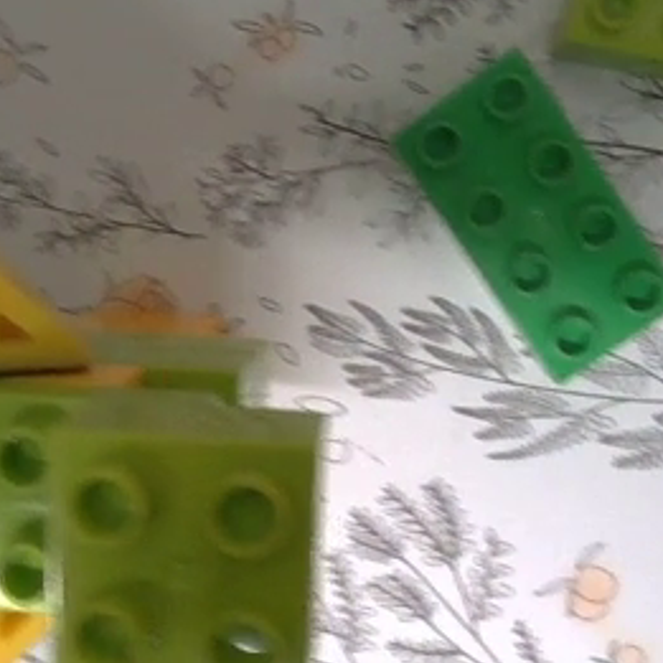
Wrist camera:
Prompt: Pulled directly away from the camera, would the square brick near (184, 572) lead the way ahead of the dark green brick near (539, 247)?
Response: no

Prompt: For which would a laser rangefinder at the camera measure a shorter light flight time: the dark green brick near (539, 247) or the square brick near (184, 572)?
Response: the square brick

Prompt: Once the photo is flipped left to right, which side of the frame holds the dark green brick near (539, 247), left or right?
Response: left

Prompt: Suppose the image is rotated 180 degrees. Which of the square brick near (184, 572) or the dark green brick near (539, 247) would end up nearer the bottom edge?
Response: the dark green brick

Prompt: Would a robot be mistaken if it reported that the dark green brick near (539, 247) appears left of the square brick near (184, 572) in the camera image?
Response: yes

